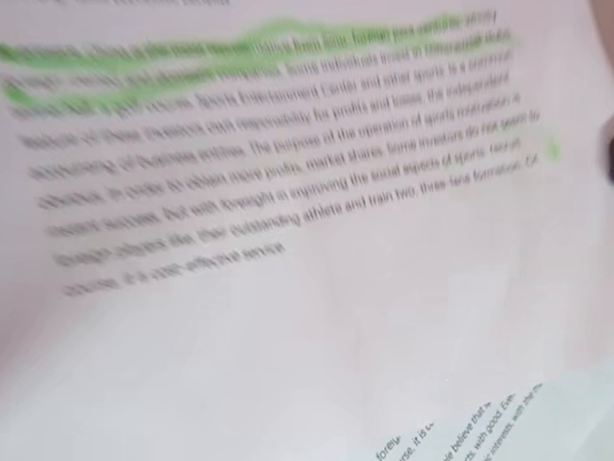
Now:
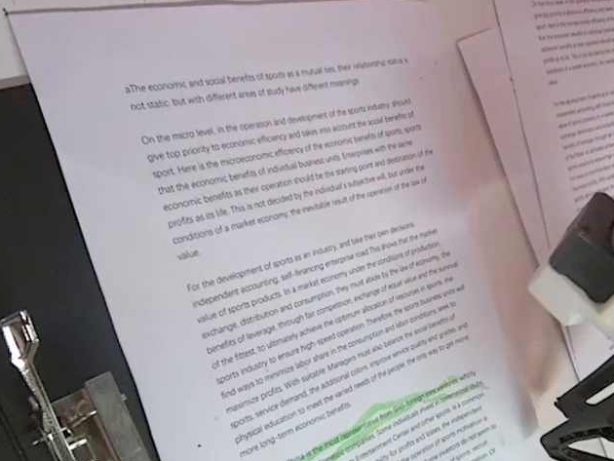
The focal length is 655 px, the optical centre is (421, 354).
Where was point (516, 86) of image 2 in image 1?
out of view
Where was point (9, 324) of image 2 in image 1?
out of view
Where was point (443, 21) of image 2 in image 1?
out of view
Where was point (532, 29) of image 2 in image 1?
out of view
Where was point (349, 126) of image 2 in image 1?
out of view
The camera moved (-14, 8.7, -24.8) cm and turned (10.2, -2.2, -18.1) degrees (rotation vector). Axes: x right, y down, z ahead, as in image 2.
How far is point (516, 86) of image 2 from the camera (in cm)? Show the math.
In image 1: out of view, so can't triangulate
Depth: about 39.7 cm
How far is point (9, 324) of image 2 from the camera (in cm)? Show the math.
In image 1: out of view, so can't triangulate
Depth: about 23.6 cm
